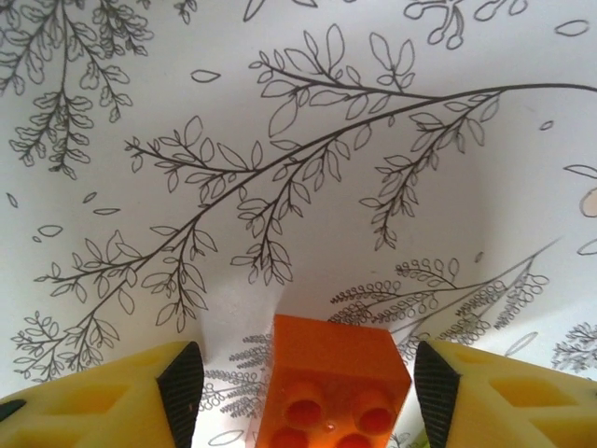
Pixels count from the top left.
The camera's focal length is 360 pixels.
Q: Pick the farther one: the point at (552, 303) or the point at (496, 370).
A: the point at (552, 303)
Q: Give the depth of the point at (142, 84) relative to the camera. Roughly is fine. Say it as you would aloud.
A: seventy-three millimetres
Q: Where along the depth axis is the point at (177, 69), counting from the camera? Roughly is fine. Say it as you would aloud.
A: seventy-three millimetres
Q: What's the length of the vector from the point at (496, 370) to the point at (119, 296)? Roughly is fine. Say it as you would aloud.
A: eighty-seven millimetres
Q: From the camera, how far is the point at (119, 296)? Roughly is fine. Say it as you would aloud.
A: ninety millimetres
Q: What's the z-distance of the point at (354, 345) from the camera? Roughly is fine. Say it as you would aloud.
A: eighty-nine millimetres
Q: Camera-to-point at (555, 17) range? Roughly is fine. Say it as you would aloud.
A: seventy-four millimetres
